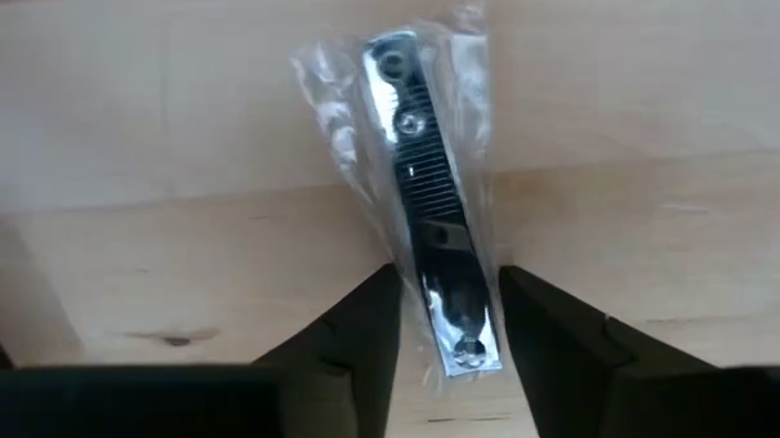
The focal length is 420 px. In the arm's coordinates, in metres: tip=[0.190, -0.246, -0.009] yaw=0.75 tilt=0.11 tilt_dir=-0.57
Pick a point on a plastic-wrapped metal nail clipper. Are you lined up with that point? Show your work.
Plastic-wrapped metal nail clipper: pixel (396, 85)
Where the gripper would land: (454, 286)
Gap right in the picture ≈ -0.013 m
Gap up in the picture ≈ 0.052 m
Picture right, in the arm's axes = (cos(yaw), sin(yaw)) = (cos(0.75), sin(0.75)) = (0.732, 0.682)
Picture up, in the arm's axes = (-sin(yaw), cos(yaw)) = (-0.682, 0.732)
Move = gap right × picture right + gap up × picture up = -0.013 × (0.732, 0.682) + 0.052 × (-0.682, 0.732) = (-0.045, 0.029) m
Target = tip + move = (0.190, -0.246) + (-0.045, 0.029) = (0.145, -0.217) m
Length of the move = √((-0.045)² + 0.029²) = 0.054 m
Lined up (within 0.02 m)? 0.054 ≥ 0.02, so no
